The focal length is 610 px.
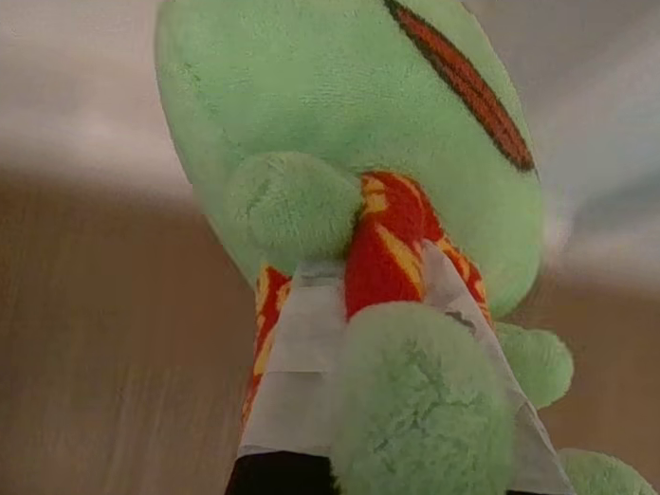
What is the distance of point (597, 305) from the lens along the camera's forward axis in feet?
2.918

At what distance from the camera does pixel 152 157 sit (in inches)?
30.06

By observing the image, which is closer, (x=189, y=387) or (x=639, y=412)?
(x=189, y=387)

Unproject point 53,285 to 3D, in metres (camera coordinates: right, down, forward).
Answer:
(-0.347, 0.048, 0.757)

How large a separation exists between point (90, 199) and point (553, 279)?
629 millimetres

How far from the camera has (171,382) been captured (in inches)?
30.16

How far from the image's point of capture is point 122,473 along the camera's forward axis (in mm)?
720

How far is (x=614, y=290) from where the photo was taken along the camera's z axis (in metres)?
0.833

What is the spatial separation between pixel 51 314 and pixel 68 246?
8.9 cm

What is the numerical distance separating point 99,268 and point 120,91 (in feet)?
0.740

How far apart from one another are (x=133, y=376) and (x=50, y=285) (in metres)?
0.154

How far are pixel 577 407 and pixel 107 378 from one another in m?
0.669

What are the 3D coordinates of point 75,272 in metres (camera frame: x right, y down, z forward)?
(-0.324, 0.032, 0.769)

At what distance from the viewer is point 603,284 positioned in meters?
0.806

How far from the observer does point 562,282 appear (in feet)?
2.790

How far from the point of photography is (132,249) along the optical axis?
2.595ft

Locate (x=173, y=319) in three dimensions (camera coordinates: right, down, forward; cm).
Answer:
(-20.4, 9.3, 78.9)

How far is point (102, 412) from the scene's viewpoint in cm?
73.2

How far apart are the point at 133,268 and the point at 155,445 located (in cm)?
22.6
